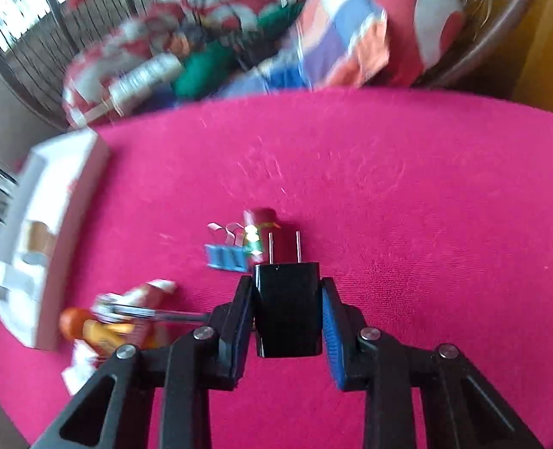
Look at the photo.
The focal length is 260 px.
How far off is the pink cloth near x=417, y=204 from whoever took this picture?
18.8 cm.
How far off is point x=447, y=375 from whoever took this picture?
5.6 cm.
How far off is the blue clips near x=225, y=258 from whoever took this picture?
19.0 cm.
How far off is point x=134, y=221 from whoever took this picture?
24.0 cm.
